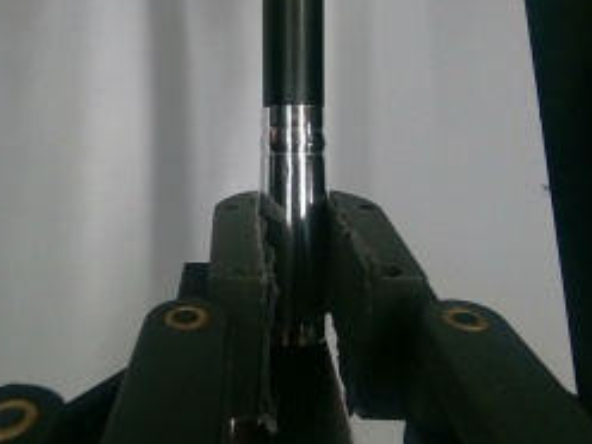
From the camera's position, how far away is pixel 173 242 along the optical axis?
0.540ft

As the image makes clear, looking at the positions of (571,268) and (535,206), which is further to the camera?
(571,268)

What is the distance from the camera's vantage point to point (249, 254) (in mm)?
79

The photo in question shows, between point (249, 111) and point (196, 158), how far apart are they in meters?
0.024

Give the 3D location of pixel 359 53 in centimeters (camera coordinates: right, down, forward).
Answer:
(2.2, -5.9, 18.3)

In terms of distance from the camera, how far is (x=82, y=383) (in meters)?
0.155

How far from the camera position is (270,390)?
0.285 ft

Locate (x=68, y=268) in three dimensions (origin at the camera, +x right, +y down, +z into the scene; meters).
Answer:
(-0.072, 0.015, 0.158)

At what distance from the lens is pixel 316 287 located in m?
0.091

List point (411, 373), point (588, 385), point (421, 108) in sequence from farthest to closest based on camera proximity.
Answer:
point (588, 385)
point (421, 108)
point (411, 373)

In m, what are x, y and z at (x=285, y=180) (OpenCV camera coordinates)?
(-0.002, -0.007, 0.088)

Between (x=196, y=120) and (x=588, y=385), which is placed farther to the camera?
(x=588, y=385)

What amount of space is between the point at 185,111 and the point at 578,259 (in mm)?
208

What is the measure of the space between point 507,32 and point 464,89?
2.9cm

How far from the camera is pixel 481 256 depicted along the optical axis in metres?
0.182

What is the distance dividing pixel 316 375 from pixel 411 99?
123mm

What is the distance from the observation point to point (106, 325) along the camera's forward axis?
0.519 feet

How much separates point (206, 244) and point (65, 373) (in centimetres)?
5.9

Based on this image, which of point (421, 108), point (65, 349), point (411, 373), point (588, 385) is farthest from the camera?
point (588, 385)

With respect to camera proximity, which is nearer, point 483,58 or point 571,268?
point 483,58

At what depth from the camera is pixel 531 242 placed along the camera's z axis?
0.610 feet

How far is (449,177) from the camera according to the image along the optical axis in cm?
18.3
